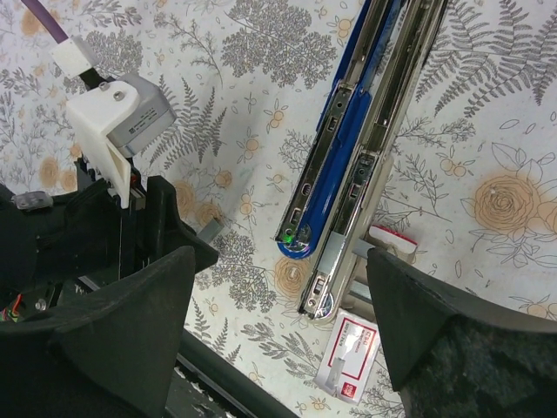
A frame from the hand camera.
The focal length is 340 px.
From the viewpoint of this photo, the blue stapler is 27.9 cm away.
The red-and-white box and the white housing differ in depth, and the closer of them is the white housing.
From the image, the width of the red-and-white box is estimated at 3.6 cm.
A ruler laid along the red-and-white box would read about 6.5 cm.
